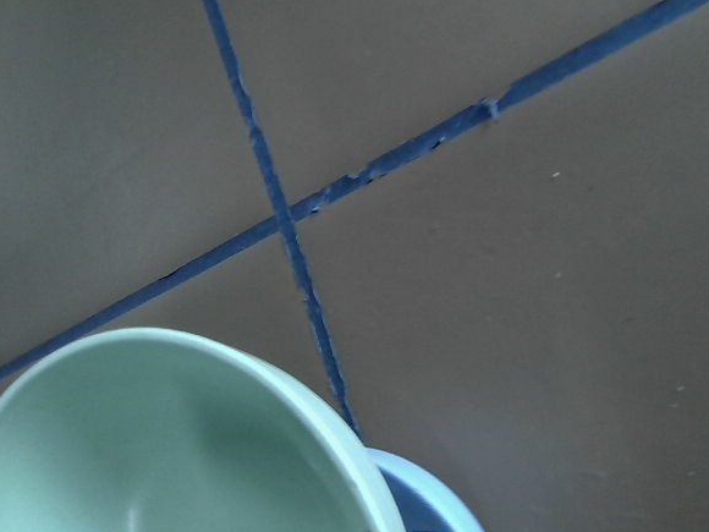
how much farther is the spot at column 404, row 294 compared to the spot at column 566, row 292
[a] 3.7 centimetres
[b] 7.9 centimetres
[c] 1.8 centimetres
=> [a] 3.7 centimetres
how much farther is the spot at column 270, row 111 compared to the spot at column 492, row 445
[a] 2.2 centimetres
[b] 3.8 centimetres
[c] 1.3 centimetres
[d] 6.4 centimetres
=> [d] 6.4 centimetres
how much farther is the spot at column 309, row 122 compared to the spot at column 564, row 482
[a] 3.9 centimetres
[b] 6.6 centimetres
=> [b] 6.6 centimetres
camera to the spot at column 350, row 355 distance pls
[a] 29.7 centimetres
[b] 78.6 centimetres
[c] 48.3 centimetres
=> [a] 29.7 centimetres
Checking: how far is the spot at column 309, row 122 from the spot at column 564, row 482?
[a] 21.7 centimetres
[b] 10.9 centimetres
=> [a] 21.7 centimetres
